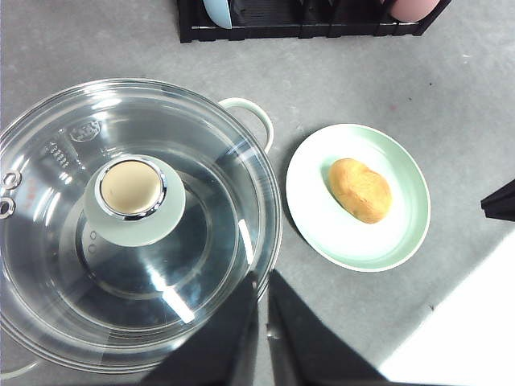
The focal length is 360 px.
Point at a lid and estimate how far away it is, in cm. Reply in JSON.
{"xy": [140, 209], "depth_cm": 24.8}
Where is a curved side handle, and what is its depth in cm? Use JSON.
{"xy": [233, 102], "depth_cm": 36.8}
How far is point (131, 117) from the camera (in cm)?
34.7
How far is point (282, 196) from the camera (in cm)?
48.8
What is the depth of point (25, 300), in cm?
27.8
